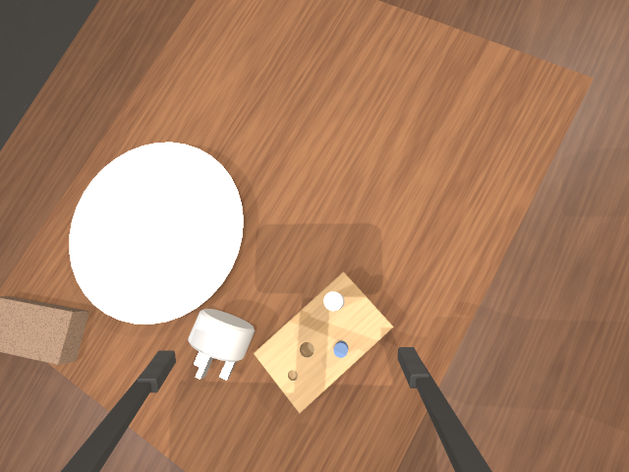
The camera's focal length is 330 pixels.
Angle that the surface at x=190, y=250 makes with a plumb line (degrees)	90
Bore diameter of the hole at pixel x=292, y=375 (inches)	0.3
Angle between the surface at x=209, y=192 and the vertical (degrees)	67
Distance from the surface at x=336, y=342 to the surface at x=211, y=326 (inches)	3.3
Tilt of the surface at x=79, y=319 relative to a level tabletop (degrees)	90
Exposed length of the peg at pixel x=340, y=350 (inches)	0.5
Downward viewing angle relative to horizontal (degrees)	77
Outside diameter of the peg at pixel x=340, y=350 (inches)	0.4
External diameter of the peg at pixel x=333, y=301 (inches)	0.5
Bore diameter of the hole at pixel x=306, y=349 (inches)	0.4
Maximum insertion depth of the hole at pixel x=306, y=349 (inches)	0.3
